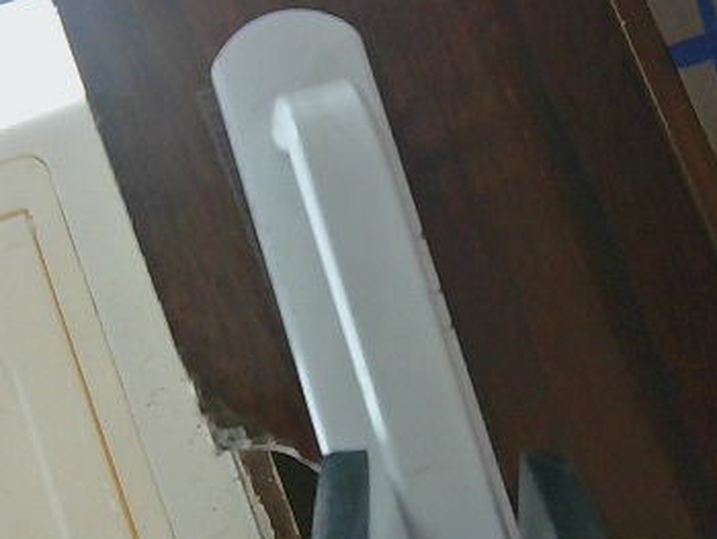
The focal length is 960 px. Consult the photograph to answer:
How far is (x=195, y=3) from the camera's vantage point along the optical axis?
0.208 metres

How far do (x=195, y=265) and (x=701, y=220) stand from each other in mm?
222

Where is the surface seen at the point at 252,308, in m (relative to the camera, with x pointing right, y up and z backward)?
(-0.023, -0.008, -0.207)

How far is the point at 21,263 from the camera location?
1.122 ft

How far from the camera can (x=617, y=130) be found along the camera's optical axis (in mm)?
359

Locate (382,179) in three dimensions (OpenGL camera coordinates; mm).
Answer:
(4, 14, -152)

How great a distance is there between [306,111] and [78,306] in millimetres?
212

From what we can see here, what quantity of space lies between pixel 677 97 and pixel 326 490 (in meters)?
0.277

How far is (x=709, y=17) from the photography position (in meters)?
0.333

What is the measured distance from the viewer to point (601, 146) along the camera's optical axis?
358 millimetres

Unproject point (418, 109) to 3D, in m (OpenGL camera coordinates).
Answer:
(0.013, 0.035, -0.211)

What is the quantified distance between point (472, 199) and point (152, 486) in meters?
0.173

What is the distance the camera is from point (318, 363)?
159 millimetres

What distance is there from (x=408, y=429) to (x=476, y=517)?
0.017 m

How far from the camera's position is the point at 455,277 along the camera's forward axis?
231 mm

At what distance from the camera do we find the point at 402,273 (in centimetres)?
15.0

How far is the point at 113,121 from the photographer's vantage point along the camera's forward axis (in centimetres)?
20.7

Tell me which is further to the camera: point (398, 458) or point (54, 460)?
point (54, 460)

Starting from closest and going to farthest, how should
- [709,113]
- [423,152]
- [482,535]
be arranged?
[482,535] → [423,152] → [709,113]

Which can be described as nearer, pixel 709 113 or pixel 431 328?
pixel 431 328

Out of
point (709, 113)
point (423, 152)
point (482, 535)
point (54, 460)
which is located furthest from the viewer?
point (709, 113)

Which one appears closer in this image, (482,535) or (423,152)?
(482,535)
